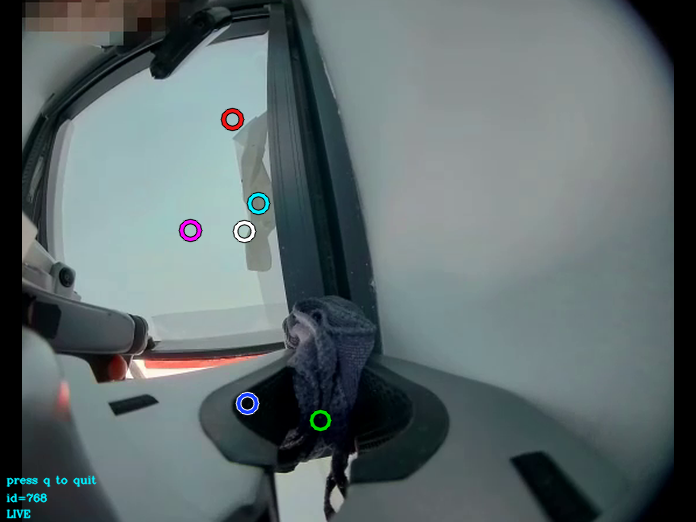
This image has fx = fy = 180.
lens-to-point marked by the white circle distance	27.9 cm
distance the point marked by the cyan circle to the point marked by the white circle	7.7 cm
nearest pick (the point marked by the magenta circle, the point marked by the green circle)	the point marked by the green circle
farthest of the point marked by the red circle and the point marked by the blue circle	the point marked by the red circle
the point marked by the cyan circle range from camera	23.2 cm
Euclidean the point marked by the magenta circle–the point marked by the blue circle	33.8 cm
